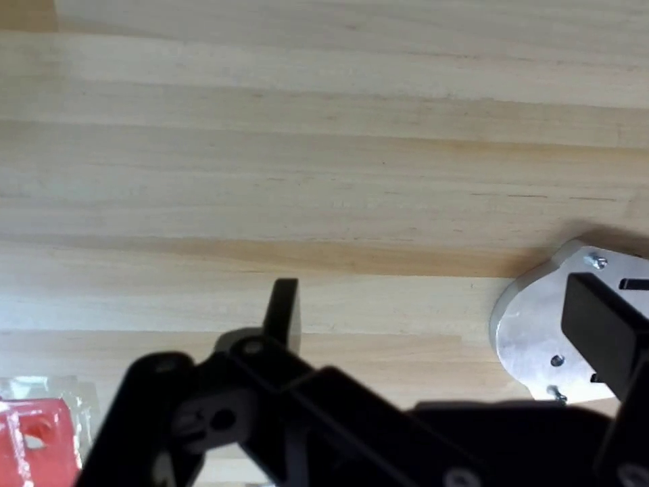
How far away does the surface at column 635, row 73 sit from the point where this was shot? A rough figure will do. 0.40 metres
Is the surface at column 185, row 318 in excess of 0.3 metres from the lens? (yes/no) Yes
whats closer to the camera the surface at column 467, row 54 or the surface at column 466, row 222 The surface at column 467, row 54
Camera distance of the surface at column 8, row 268? A rough figure will do. 0.45 metres
need distance the surface at column 466, row 222 to the surface at column 368, row 200
A rough figure will do. 0.10 metres
How far away from the viewer does the surface at column 150, row 114 sit? A rough figure will do. 0.40 metres
